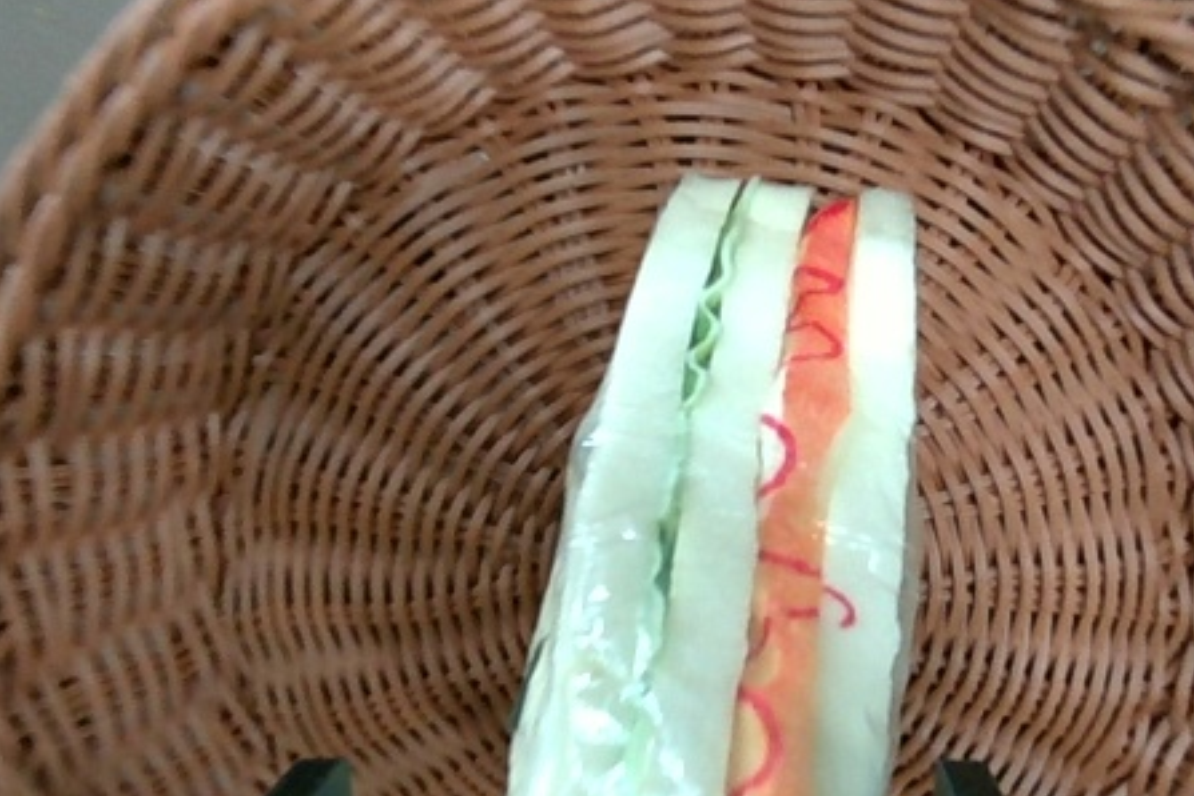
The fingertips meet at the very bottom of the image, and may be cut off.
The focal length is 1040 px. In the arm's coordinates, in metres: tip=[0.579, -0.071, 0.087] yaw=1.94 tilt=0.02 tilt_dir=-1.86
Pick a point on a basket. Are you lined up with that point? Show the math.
Basket: pixel (190, 410)
Going straight down, the gripper lands at: (651, 780)
Offset right in the picture ~ -0.103 m
Offset up in the picture ~ 0.052 m
Picture right, in the arm's axes = (cos(yaw), sin(yaw)) = (cos(1.94), sin(1.94)) = (-0.361, 0.933)
Picture up, in the arm's axes = (-sin(yaw), cos(yaw)) = (-0.933, -0.361)
Move = offset right * picture right + offset up * picture up = -0.103 * (-0.361, 0.933) + 0.052 * (-0.933, -0.361) = (-0.011, -0.115) m
Goal = tip + move = (0.579, -0.071) + (-0.011, -0.115) = (0.568, -0.186) m
Distance to move = sqrt((-0.011)**2 + (-0.115)**2) = 0.116 m
Lined up (within 0.02 m)? 0.116 >= 0.02, so no
